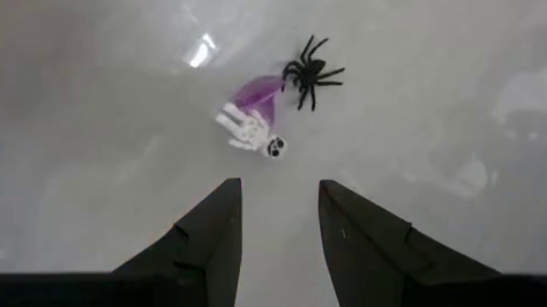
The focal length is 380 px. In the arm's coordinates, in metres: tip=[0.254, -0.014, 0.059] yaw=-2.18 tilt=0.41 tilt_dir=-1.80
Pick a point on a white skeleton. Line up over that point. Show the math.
White skeleton: pixel (250, 129)
Where the gripper would land: (217, 147)
Offset right in the picture ≈ 0.016 m
Offset up in the picture ≈ 0.006 m
Picture right, in the arm's axes = (cos(yaw), sin(yaw)) = (cos(-2.18), sin(-2.18)) = (-0.572, -0.820)
Picture up, in the arm's axes = (-sin(yaw), cos(yaw)) = (0.820, -0.572)
Move = offset right × picture right + offset up × picture up = 0.016 × (-0.572, -0.820) + 0.006 × (0.820, -0.572) = (-0.004, -0.017) m
Goal = tip + move = (0.254, -0.014) + (-0.004, -0.017) = (0.250, -0.031) m
Distance to move = √((-0.004)² + (-0.017)²) = 0.017 m
Already lined up (within 0.02 m)? 0.017 < 0.02, so yes
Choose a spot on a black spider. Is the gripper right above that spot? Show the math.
Black spider: pixel (311, 72)
Where the gripper would land: (217, 147)
Offset right in the picture ≈ 0.046 m
Offset up in the picture ≈ 0.032 m
Picture right, in the arm's axes = (cos(yaw), sin(yaw)) = (cos(-2.18), sin(-2.18)) = (-0.572, -0.820)
Picture up, in the arm's axes = (-sin(yaw), cos(yaw)) = (0.820, -0.572)
Move = offset right × picture right + offset up × picture up = 0.046 × (-0.572, -0.820) + 0.032 × (0.820, -0.572) = (0.000, -0.056) m
Goal = tip + move = (0.254, -0.014) + (0.000, -0.056) = (0.254, -0.070) m
Distance to move = √(0.000² + (-0.056)²) = 0.056 m
Lined up (within 0.02 m)? 0.056 ≥ 0.02, so no
